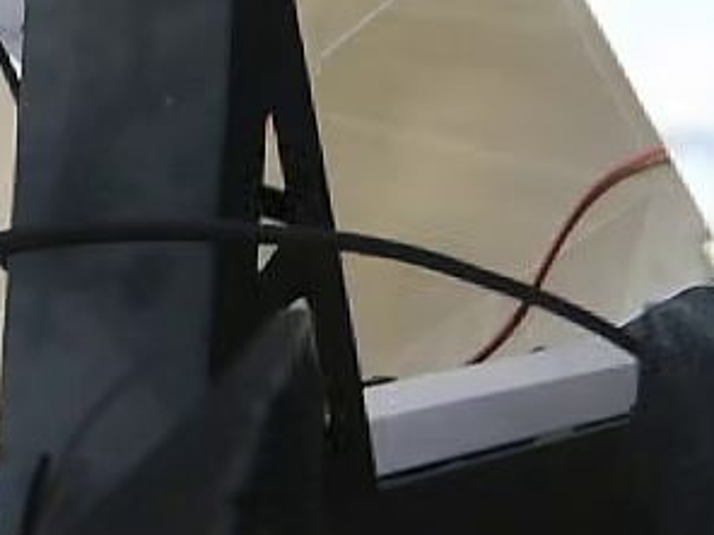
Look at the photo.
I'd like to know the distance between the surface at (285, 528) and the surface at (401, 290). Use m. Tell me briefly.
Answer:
Estimated: 1.234 meters.
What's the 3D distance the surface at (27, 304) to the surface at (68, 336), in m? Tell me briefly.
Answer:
The distance is about 0.036 meters.
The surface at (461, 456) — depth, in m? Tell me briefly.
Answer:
It's 0.688 meters away.
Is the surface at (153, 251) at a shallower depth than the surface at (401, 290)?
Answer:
yes
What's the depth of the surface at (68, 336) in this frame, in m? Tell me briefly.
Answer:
That's 0.528 meters.
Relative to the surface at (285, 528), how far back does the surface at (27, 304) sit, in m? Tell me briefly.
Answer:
Looks like 0.448 meters.
